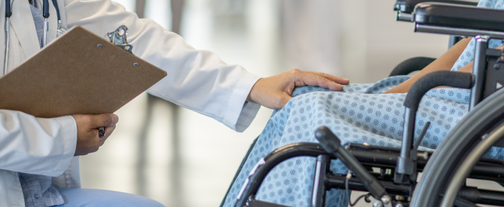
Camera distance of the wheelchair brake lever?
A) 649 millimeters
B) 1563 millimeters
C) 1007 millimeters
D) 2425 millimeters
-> C
